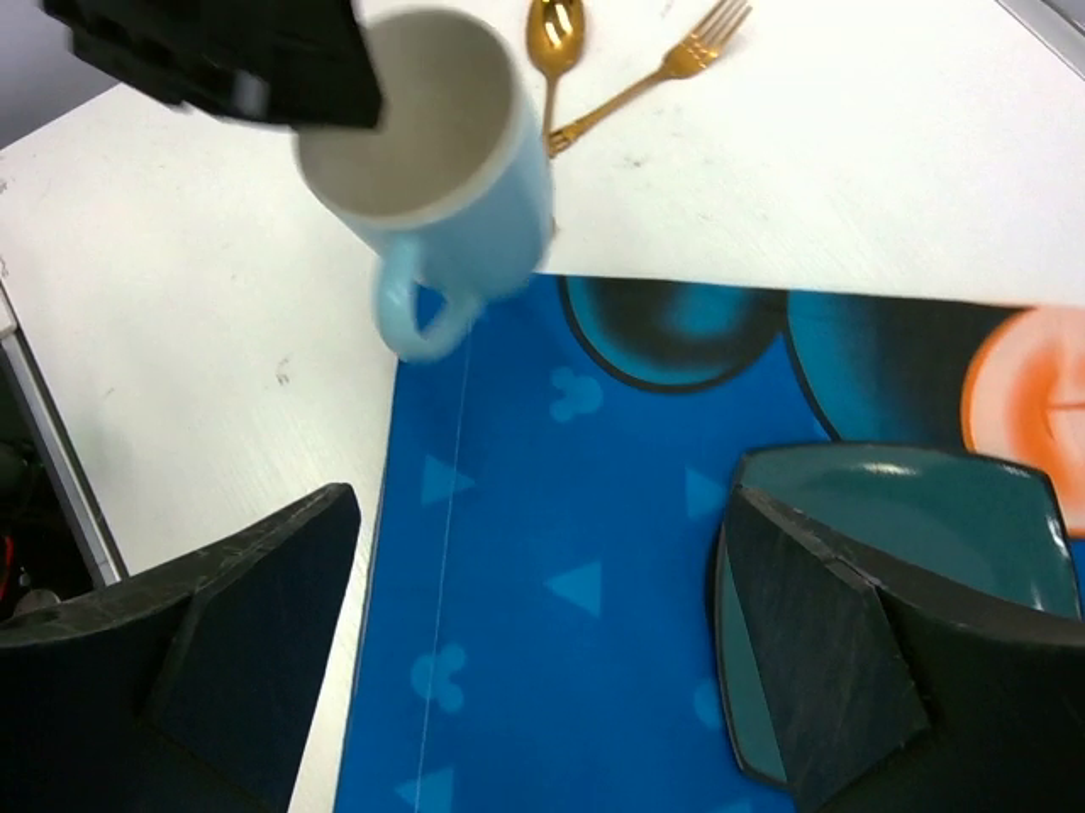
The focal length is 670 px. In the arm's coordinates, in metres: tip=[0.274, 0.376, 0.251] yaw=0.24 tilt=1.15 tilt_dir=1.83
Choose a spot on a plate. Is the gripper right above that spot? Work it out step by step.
Plate: at (950, 525)
Going straight down, the gripper lands at: (565, 563)
Error right in the image ≈ 0.210 m
Error up in the image ≈ 0.017 m
Image right, in the arm's axes = (cos(yaw), sin(yaw)) = (cos(0.24), sin(0.24)) = (0.971, 0.238)
Image up, in the arm's axes = (-sin(yaw), cos(yaw)) = (-0.238, 0.971)
Move = error right × image right + error up × image up = 0.210 × (0.971, 0.238) + 0.017 × (-0.238, 0.971) = (0.200, 0.066) m
New position = tip + move = (0.274, 0.376) + (0.200, 0.066) = (0.474, 0.442) m
Length of the move = √(0.200² + 0.066²) = 0.211 m
Lined up (within 0.02 m)? 0.211 ≥ 0.02, so no
